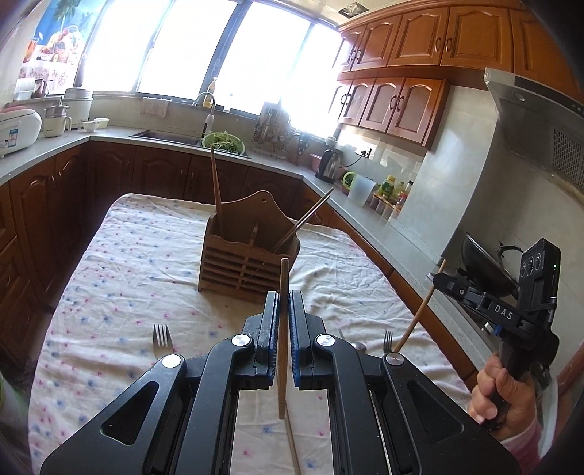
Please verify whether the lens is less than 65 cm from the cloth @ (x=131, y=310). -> yes
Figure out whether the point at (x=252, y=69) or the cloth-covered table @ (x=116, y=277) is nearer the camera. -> The cloth-covered table @ (x=116, y=277) is closest.
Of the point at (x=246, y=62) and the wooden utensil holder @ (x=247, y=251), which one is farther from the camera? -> The point at (x=246, y=62) is further.
